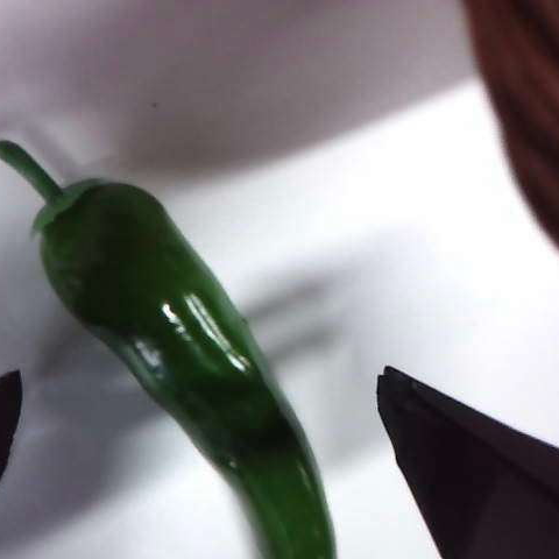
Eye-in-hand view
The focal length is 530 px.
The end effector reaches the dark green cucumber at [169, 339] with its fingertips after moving 0.7 centimetres left, 1.9 centimetres up and 1.0 centimetres back.
